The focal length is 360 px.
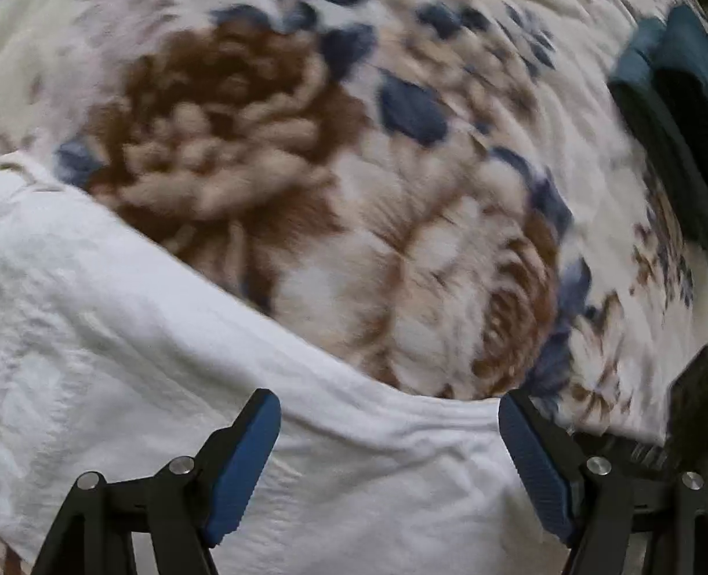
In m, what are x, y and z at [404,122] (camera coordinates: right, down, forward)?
(0.026, -0.091, 0.180)

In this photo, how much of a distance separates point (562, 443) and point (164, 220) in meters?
0.177

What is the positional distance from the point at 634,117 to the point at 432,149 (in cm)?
26.1

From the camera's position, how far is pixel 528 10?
0.680 ft

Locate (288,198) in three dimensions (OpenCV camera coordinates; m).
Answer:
(-0.032, -0.042, 0.165)

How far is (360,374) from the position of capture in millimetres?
165

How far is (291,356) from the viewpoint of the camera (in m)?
0.154

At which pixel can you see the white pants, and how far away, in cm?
(153,367), 13.6 cm

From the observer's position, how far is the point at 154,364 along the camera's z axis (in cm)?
13.6

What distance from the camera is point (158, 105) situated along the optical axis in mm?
143

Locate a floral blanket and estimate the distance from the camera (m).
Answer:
(327, 106), 0.168 m

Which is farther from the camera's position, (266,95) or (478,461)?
(478,461)

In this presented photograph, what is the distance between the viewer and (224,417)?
144 millimetres

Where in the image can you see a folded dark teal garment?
(699, 130)

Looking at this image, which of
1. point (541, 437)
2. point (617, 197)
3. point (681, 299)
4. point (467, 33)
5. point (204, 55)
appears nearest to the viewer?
point (541, 437)

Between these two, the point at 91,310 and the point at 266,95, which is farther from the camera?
the point at 266,95

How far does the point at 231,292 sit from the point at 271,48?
0.130m

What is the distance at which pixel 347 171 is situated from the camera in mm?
172

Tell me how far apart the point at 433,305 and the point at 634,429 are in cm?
28.4

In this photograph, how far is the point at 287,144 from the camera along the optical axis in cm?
16.3
